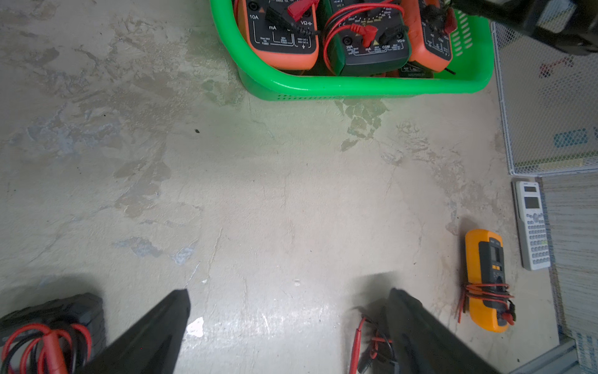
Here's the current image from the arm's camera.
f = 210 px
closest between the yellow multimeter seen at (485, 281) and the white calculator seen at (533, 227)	the yellow multimeter
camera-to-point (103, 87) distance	203 mm
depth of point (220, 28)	157 mm
